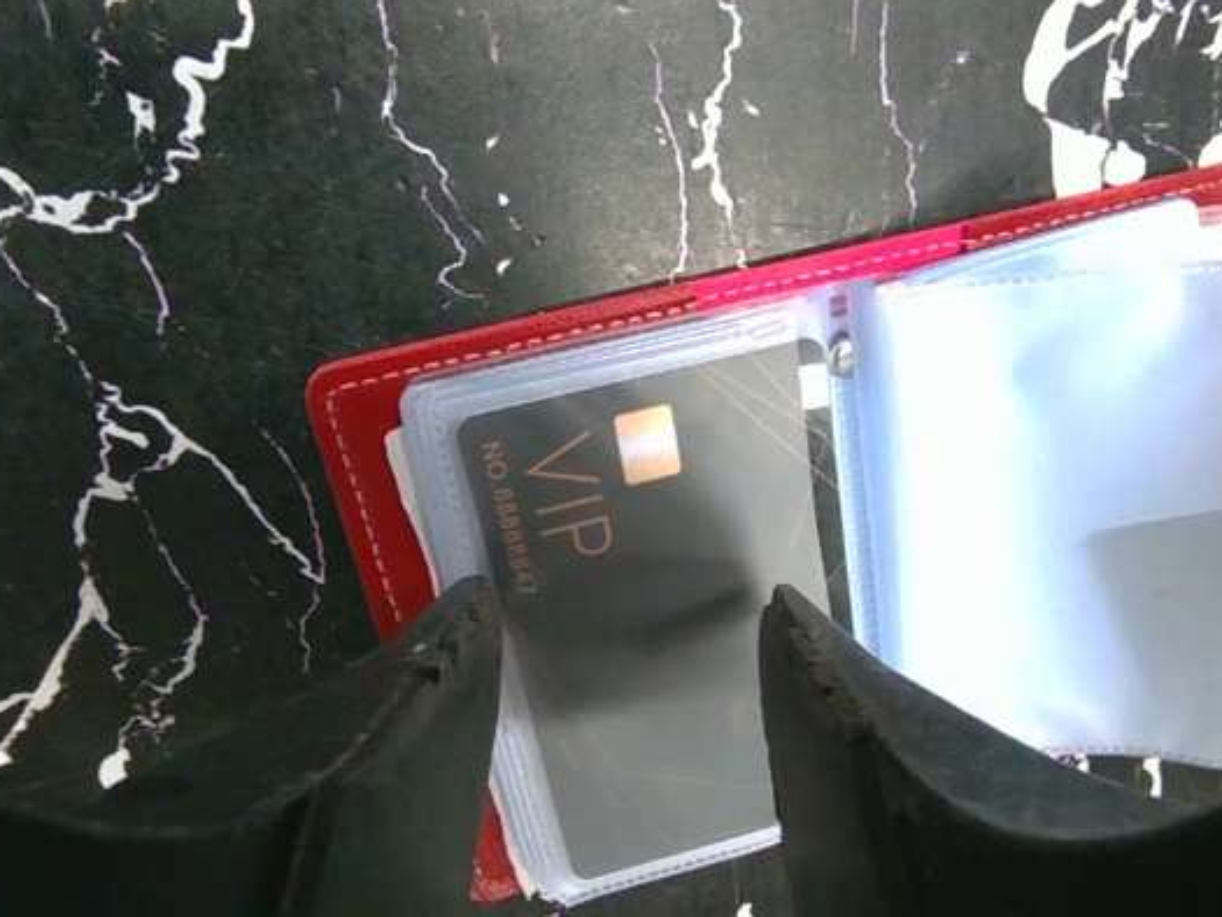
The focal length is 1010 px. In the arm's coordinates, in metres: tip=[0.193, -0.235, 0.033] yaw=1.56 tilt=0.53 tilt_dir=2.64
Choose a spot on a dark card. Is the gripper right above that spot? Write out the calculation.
Dark card: pixel (655, 478)
Spot straight below the gripper: (620, 592)
Offset right in the picture ≈ 0.005 m
Offset up in the picture ≈ 0.018 m
Picture right, in the arm's axes = (cos(yaw), sin(yaw)) = (cos(1.56), sin(1.56)) = (0.011, 1.000)
Picture up, in the arm's axes = (-sin(yaw), cos(yaw)) = (-1.000, 0.011)
Move = offset right · picture right + offset up · picture up = 0.005 · (0.011, 1.000) + 0.018 · (-1.000, 0.011) = (-0.018, 0.005) m
Target = tip + move = (0.193, -0.235) + (-0.018, 0.005) = (0.175, -0.230) m
Length of the move = √((-0.018)² + 0.005²) = 0.019 m
Lined up (within 0.02 m)? 0.019 < 0.02, so yes
